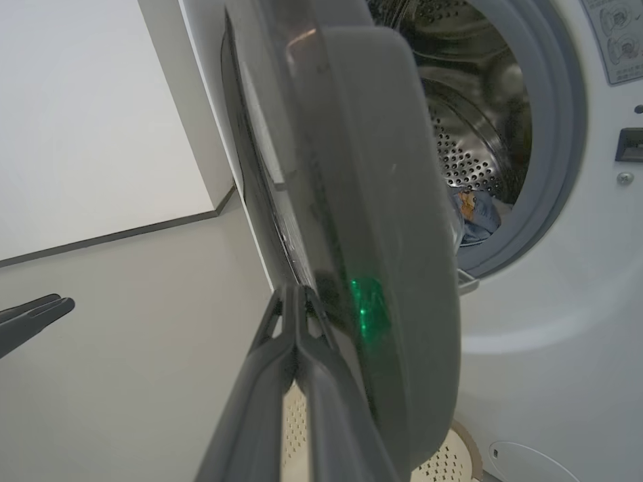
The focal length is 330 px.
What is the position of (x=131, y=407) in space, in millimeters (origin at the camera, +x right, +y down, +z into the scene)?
(-397, 351, 645)

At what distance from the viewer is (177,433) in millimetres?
584

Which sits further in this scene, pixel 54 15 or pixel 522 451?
pixel 54 15

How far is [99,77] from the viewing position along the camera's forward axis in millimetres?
1201

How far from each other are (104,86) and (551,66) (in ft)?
4.993

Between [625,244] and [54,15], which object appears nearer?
[625,244]

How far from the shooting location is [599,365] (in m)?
0.269

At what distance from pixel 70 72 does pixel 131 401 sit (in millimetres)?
1295

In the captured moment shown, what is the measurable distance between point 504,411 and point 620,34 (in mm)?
342

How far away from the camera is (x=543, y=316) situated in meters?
0.291

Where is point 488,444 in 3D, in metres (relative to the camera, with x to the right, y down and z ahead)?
(0.196, 0.240, 0.403)

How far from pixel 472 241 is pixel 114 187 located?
1.592 m

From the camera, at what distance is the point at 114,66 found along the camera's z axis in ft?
3.880

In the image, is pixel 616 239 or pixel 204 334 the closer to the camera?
pixel 616 239

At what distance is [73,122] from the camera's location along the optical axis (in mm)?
1284

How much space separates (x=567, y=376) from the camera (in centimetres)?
29.3

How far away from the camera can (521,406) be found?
0.342 metres

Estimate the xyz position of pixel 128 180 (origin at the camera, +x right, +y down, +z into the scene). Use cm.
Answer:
(-88.9, -28.1, 142.5)

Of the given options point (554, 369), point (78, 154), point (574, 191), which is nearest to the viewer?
point (574, 191)

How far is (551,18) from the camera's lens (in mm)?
205

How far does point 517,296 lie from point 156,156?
144.6cm

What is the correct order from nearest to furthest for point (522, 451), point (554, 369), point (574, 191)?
point (574, 191) → point (554, 369) → point (522, 451)

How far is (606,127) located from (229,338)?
2.489 ft
